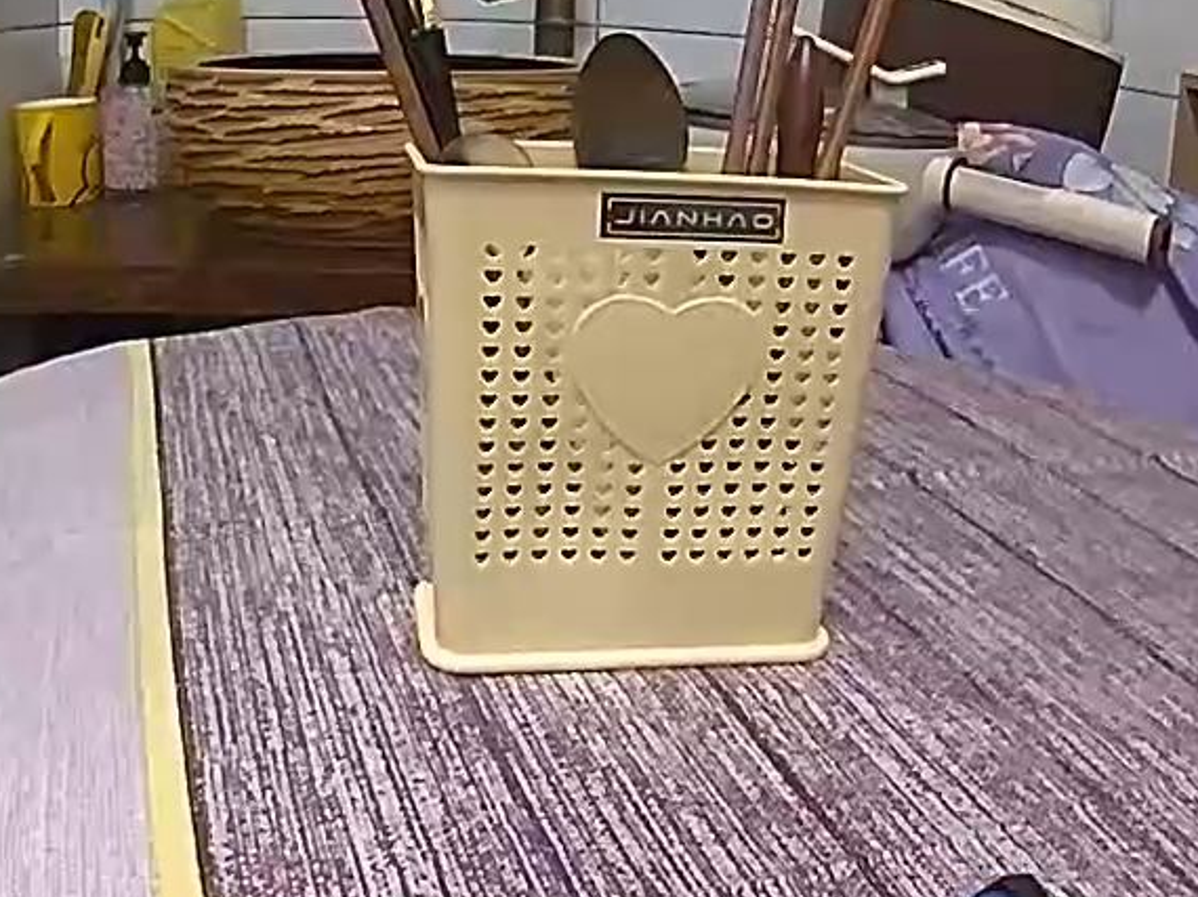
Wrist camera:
what's the camera-frame offset from the cream perforated utensil holder at (654, 425) to the dark wooden spoon at (627, 106) (left/right, up/down, forward/back)? In millimeters, please.
Answer:
3 millimeters left, 102 millimeters up, 18 millimeters forward.
With fingers that open to 70 millimeters, is the cream perforated utensil holder at (654, 425) narrow enough for the gripper to close around it?
Answer:
No.
